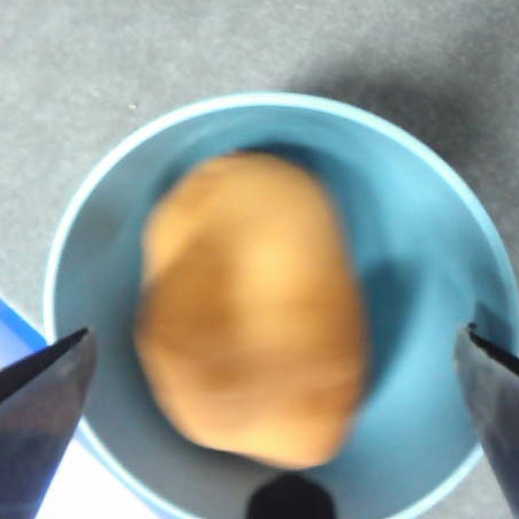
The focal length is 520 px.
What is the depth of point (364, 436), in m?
0.164
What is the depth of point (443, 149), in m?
0.171
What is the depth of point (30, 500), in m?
0.099
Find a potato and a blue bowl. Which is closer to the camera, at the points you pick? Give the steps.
Potato: pixel (250, 341), depth ≈ 13.1 cm
Blue bowl: pixel (429, 259), depth ≈ 15.9 cm
Compare the depths: 13.1 < 15.9
Answer: potato
